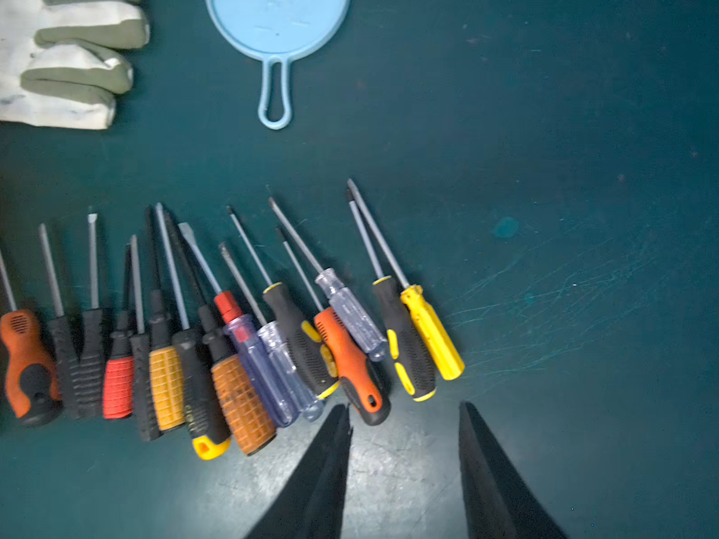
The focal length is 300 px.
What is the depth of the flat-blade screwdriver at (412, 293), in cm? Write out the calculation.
True size ~ 16.1 cm
Opposite edges: (351, 179), (457, 377)
Size in the image = sqrt((457 - 351)**2 + (377 - 179)**2) = 225 px
Depth = focal length * true size / size in the image = 300 * 16.1 / 225 = 21.5 cm
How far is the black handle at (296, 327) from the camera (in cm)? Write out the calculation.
True size ~ 8.4 cm
Opposite edges: (274, 284), (330, 393)
Size in the image = sqrt((330 - 274)**2 + (393 - 284)**2) = 123 px
Depth = focal length * true size / size in the image = 300 * 8.4 / 123 = 20.5 cm
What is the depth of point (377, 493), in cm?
22.9
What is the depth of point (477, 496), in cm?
7.9
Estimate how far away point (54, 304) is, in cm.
24.1
